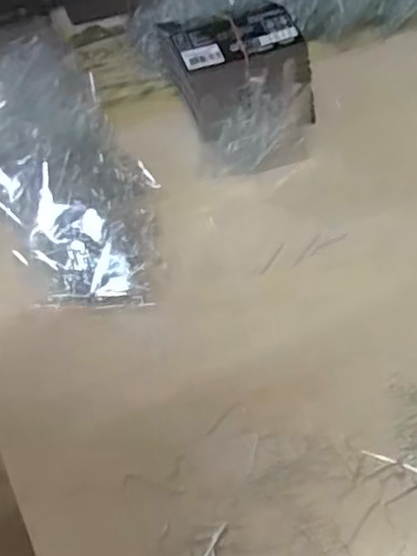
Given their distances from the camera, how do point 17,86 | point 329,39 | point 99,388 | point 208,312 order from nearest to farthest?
1. point 99,388
2. point 208,312
3. point 17,86
4. point 329,39

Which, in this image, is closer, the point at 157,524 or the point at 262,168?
the point at 157,524

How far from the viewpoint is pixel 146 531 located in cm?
35.7

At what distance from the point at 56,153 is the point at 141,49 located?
7.27 inches

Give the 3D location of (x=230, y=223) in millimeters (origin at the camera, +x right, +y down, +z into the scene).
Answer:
(16, -40, 506)

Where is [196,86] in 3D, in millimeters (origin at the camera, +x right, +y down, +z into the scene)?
(-10, -144, 512)

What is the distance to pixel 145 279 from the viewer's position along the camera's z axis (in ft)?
1.502

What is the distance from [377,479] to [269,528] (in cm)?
6.8

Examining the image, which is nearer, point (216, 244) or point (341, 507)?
point (341, 507)

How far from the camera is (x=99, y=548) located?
0.349 m

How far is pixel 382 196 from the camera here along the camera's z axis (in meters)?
0.525

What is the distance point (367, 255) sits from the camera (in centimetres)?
48.4

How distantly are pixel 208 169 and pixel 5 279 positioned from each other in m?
0.180

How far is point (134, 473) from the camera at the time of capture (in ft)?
1.243

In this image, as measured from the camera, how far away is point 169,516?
363mm

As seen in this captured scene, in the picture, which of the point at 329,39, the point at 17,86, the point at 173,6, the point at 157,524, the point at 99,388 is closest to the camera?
the point at 157,524

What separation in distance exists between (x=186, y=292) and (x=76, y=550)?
0.185m

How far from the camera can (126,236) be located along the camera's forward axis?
0.473 m

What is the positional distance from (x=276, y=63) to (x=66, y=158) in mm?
175

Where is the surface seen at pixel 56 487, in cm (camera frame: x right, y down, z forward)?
(-8.5, 11.8, 36.7)

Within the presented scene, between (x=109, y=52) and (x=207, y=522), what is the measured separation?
450mm

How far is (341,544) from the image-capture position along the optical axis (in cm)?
36.1
